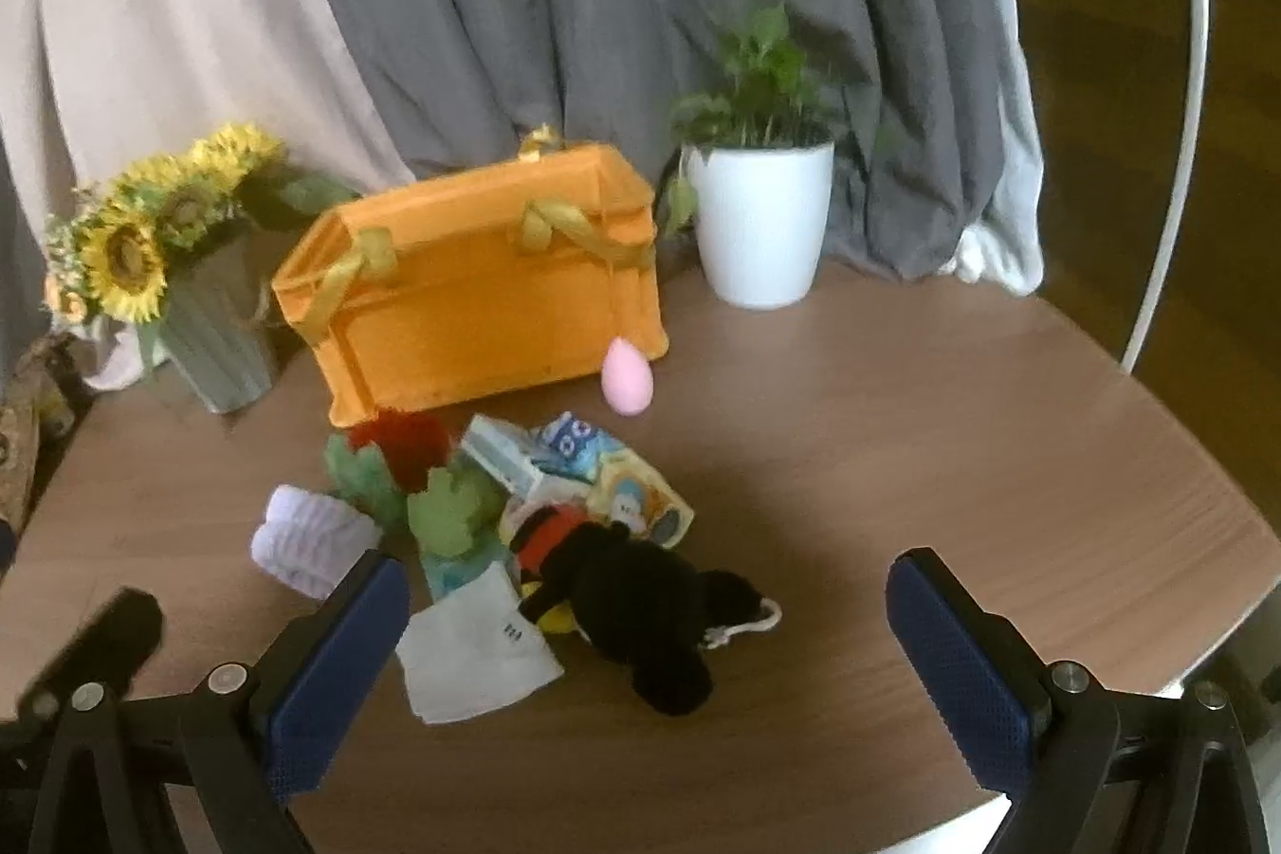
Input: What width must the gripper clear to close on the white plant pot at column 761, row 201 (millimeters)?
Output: 117
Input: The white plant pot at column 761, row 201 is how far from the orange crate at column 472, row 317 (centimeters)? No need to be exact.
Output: 25
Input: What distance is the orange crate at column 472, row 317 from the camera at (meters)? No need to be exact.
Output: 0.42
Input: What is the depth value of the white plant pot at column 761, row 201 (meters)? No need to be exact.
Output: 0.47
